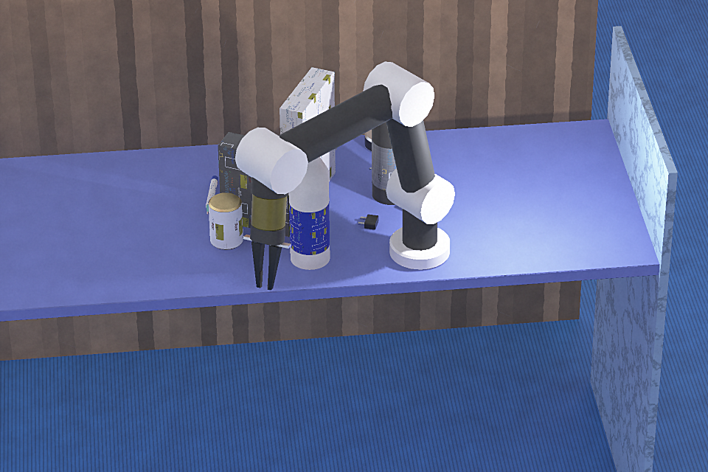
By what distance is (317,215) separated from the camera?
5414 millimetres

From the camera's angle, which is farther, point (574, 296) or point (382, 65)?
point (574, 296)

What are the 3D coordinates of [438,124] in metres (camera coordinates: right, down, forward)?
(0.213, -0.282, 6.275)

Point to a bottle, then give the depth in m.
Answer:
[310, 218], 5.413 m

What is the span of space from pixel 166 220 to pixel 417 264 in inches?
23.60

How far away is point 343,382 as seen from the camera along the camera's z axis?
21.254 ft

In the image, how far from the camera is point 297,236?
17.885ft

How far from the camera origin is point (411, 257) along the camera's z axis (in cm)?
547.3

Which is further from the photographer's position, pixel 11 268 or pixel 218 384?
pixel 218 384

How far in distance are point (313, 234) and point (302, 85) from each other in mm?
371

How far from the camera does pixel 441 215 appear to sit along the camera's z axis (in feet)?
17.857

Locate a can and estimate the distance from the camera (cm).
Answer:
(226,220), 550.5 cm

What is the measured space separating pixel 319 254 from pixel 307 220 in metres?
0.101

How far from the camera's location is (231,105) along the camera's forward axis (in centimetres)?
617.6

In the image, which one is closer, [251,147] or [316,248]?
[251,147]

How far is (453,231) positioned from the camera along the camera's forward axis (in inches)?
220.78

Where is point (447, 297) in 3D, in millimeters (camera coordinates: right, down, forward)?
(248, 164, 6600)

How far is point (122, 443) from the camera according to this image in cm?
628.4

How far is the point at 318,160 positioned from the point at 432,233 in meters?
0.315
